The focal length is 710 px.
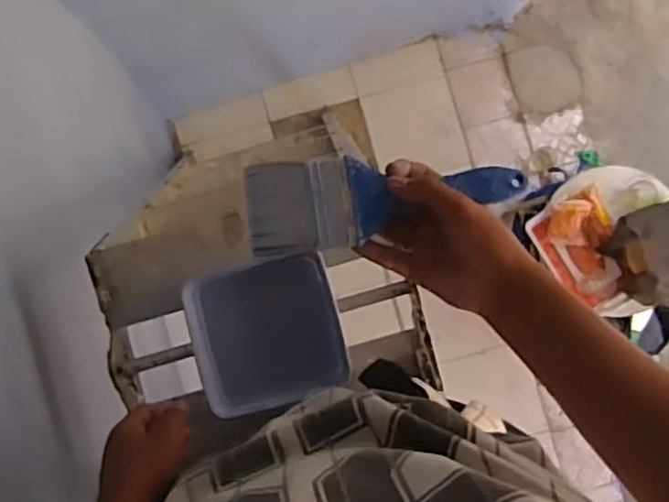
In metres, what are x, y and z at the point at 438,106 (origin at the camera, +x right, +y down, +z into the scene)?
(0.310, -0.429, 2.102)

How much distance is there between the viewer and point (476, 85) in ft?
6.88

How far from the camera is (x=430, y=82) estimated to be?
2079mm

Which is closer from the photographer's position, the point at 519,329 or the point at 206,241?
the point at 519,329

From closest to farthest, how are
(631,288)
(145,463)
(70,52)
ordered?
(145,463) → (70,52) → (631,288)

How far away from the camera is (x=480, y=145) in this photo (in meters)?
2.13

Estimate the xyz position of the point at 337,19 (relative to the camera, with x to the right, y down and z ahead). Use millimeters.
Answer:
(7, -567, 1735)

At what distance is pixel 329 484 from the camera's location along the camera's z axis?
1.213 ft

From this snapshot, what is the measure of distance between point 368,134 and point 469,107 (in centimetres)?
31.5

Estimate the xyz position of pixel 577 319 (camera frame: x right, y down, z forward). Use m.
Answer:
(0.171, 0.048, 0.495)

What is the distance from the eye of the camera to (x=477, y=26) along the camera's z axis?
2.03m

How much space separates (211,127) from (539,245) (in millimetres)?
949

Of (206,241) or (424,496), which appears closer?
(424,496)

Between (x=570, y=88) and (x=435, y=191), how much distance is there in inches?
70.33

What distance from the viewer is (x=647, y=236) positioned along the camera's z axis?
1.63m

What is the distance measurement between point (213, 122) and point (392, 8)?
0.59m

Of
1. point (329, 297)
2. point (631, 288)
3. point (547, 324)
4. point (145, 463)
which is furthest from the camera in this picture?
point (631, 288)

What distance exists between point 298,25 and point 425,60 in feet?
1.57

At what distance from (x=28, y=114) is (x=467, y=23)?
1.34 metres

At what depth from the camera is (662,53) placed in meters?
2.15

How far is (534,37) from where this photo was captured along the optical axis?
2153 millimetres

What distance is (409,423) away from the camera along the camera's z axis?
415mm

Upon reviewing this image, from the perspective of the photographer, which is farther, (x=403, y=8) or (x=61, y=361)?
(x=403, y=8)
